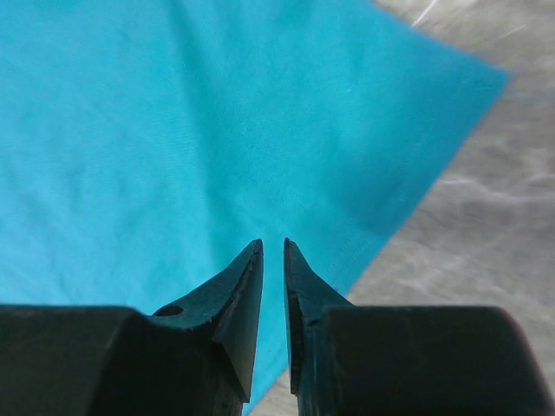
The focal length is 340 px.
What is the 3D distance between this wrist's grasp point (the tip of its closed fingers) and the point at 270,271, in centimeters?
7.6

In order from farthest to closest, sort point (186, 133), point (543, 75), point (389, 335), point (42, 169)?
1. point (42, 169)
2. point (186, 133)
3. point (543, 75)
4. point (389, 335)

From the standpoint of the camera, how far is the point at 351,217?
197 mm

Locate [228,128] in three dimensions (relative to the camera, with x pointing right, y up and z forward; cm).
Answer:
(-3.0, 4.2, 18.6)

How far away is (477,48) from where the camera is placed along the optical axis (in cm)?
15.3

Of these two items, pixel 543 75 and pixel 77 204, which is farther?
pixel 77 204

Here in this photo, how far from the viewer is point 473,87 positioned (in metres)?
0.159

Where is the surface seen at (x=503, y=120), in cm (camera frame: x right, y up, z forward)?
(10.6, 4.1, 16.3)

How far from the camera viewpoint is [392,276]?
20.8cm

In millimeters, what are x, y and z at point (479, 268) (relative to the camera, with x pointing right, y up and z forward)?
(114, -36, 197)

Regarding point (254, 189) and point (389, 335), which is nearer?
point (389, 335)

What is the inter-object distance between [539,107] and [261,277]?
0.151 meters

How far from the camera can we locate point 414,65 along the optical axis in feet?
0.523

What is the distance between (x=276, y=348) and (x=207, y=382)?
20.1cm

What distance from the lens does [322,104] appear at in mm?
173

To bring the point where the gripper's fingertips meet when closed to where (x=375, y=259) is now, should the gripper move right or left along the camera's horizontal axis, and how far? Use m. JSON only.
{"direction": "right", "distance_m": 0.060}

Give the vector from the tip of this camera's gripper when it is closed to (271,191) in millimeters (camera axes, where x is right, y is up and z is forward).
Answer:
(-2, 27, 48)

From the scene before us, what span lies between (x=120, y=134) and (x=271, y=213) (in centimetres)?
9.9

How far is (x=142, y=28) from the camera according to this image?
17.0 centimetres

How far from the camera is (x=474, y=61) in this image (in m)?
0.155

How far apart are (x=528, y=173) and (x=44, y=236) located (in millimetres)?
303

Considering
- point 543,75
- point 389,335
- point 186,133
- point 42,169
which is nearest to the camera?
point 389,335

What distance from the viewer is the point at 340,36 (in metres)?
0.159

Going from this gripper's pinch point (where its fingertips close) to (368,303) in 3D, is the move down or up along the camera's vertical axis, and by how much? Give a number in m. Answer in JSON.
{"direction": "down", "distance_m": 0.044}

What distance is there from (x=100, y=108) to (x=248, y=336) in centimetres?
16.0

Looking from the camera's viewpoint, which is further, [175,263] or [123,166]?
[175,263]

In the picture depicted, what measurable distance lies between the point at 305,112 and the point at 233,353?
0.429ft
